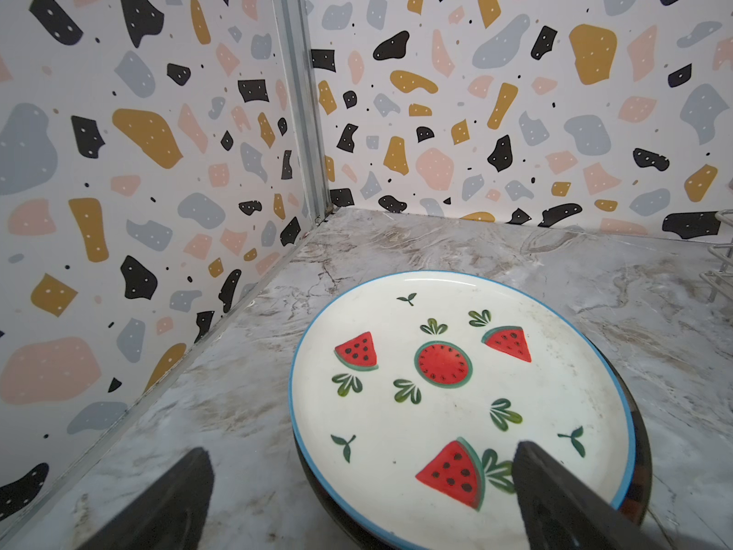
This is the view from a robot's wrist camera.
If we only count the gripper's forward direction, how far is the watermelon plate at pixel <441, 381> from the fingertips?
Around 10.0 centimeters.

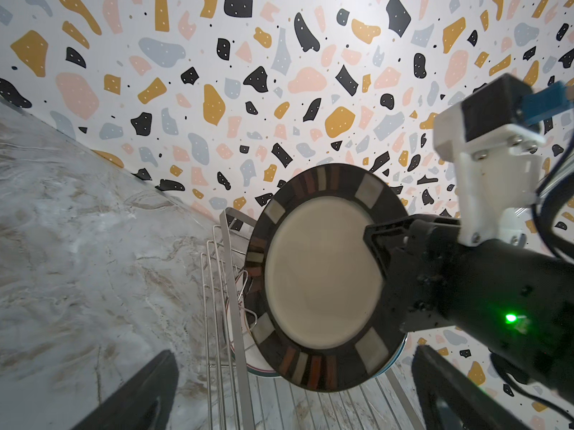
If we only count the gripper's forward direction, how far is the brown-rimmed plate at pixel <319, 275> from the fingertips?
Around 16.5 centimeters.

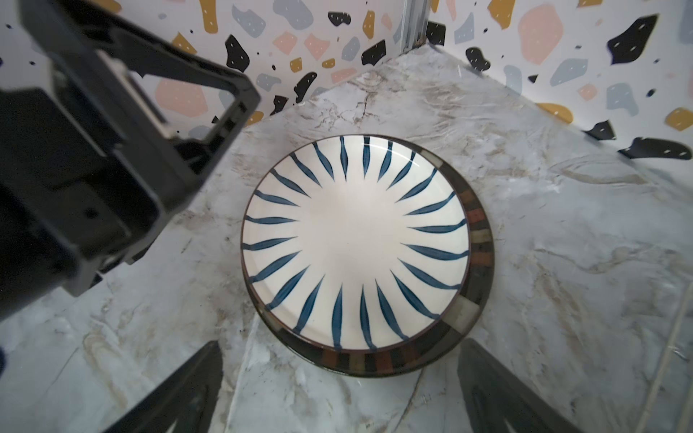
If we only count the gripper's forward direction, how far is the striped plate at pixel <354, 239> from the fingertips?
Around 12.7 centimeters.

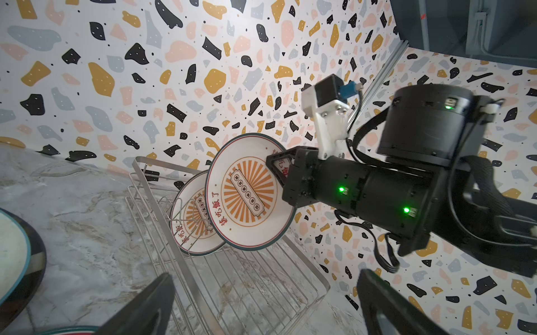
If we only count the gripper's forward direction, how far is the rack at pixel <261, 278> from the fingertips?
Around 26.3 centimeters.

